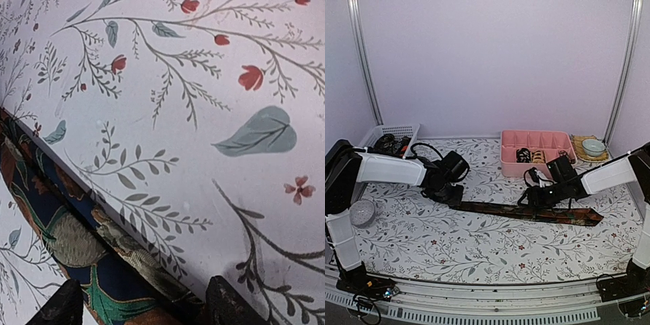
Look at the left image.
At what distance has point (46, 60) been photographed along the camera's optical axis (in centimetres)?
18.2

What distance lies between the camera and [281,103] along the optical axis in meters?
0.09

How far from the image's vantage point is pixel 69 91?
159mm

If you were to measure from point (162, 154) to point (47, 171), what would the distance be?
0.09 meters

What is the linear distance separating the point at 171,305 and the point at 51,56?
19.5cm

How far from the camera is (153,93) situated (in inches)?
4.83

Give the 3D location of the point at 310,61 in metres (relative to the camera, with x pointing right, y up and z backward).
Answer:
(0.061, 0.040, -0.085)

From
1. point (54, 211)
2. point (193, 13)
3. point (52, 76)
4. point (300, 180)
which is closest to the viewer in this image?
point (300, 180)

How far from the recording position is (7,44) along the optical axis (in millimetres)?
242

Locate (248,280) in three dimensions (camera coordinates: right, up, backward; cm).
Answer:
(3.6, -4.8, -9.1)

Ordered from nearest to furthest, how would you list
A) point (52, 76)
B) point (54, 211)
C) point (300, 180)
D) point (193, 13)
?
point (300, 180)
point (193, 13)
point (54, 211)
point (52, 76)

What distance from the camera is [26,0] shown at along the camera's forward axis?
0.23 m

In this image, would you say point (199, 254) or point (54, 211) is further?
point (54, 211)

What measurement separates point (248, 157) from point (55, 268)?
0.14 meters

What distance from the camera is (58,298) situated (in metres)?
0.07

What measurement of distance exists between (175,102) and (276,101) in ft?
0.15

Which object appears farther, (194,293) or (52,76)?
(52,76)

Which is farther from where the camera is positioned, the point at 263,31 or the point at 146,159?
the point at 146,159

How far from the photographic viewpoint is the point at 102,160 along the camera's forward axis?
0.449ft

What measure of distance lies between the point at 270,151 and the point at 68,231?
0.371 feet

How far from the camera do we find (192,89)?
0.11 metres

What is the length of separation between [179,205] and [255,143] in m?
0.04

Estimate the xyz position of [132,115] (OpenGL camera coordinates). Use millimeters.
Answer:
(-16, 24, -129)
